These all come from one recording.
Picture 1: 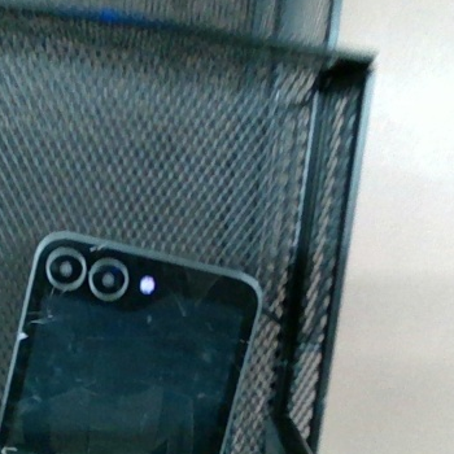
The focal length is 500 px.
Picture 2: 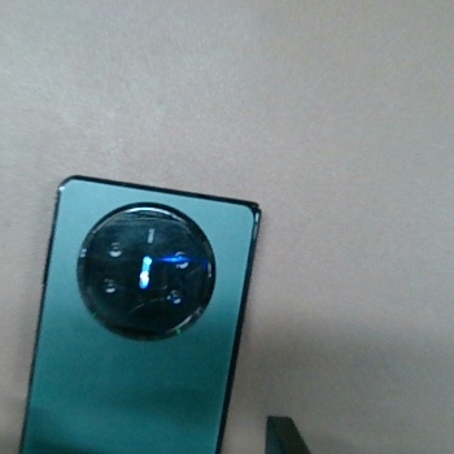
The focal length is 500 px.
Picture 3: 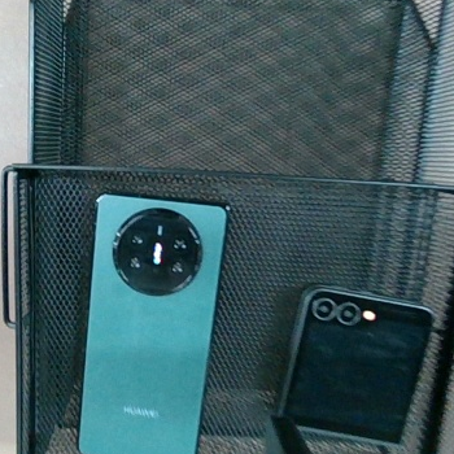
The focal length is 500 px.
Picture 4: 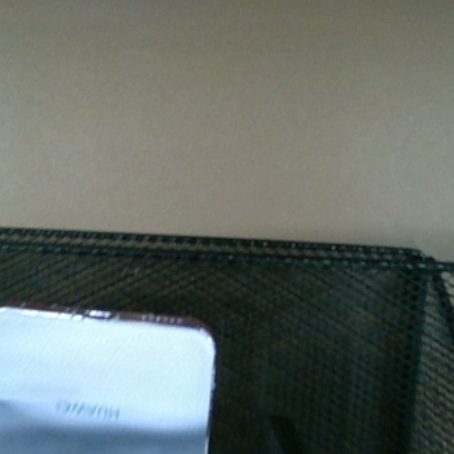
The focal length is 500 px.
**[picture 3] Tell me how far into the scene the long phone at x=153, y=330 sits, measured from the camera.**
around 27.1 cm

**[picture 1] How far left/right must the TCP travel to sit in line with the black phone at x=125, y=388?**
right 0.1 cm

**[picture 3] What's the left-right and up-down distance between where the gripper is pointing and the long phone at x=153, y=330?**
right 1.0 cm, then up 0.2 cm

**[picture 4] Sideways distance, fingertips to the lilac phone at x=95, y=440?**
left 0.8 cm

